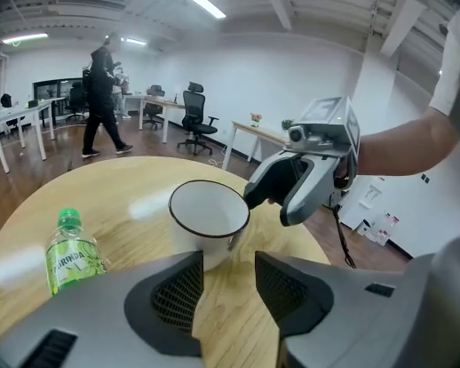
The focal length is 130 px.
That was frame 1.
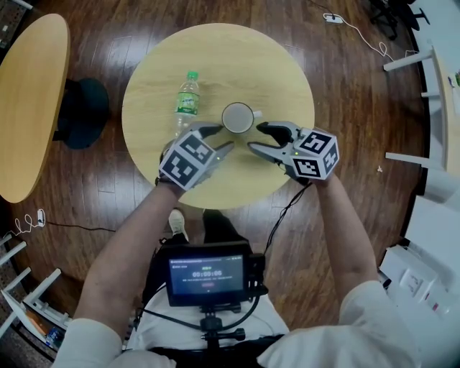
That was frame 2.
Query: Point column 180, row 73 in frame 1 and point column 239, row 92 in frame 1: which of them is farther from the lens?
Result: Point column 180, row 73 in frame 1
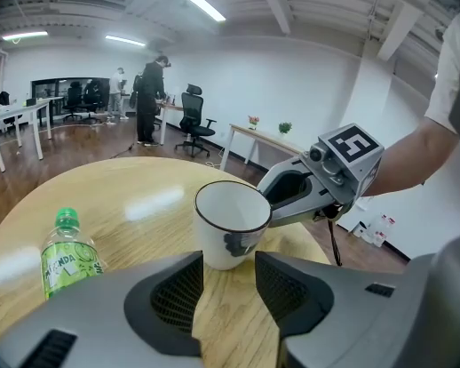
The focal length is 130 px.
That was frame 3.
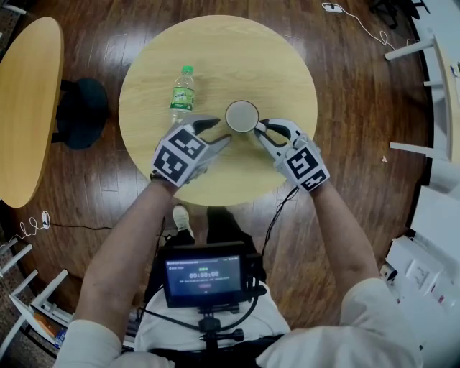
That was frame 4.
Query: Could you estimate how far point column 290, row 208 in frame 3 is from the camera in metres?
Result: About 0.14 m
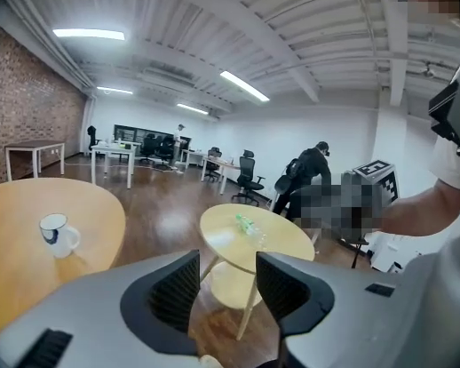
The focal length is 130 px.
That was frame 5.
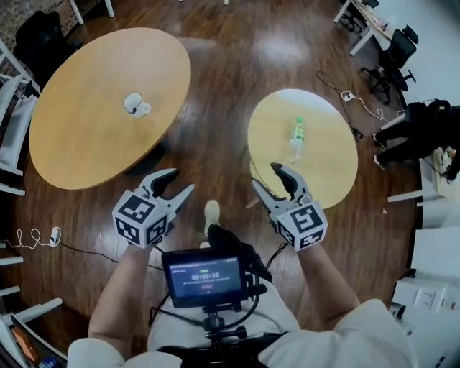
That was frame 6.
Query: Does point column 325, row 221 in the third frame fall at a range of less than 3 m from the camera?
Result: Yes
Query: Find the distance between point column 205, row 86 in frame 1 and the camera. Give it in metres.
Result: About 2.67 m
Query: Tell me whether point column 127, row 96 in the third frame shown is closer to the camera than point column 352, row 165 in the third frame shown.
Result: No
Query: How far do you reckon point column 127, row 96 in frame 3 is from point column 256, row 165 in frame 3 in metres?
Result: About 4.40 m
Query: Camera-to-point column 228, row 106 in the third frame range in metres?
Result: About 2.55 m
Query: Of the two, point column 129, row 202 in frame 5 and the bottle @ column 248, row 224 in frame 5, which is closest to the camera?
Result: The bottle @ column 248, row 224 in frame 5
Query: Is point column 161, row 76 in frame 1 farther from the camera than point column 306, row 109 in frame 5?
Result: Yes
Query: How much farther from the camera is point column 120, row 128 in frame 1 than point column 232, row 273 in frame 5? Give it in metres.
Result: 1.57 m
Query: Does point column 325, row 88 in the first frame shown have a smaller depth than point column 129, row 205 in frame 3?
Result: No
